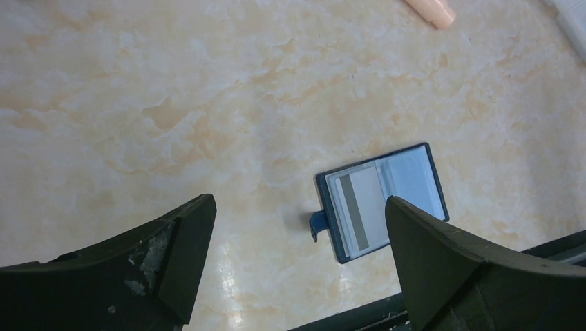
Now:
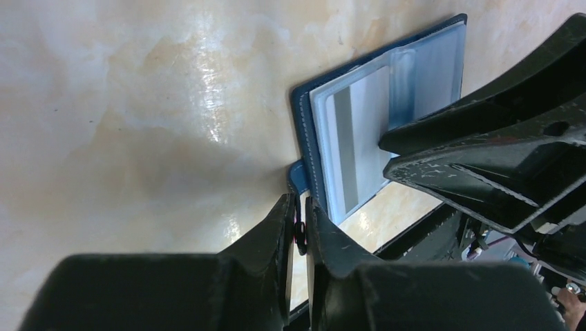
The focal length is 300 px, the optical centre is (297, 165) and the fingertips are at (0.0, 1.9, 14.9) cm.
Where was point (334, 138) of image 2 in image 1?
[343, 201]
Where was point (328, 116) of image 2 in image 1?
[338, 188]
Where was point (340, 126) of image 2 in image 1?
[346, 195]
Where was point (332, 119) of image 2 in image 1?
[340, 191]
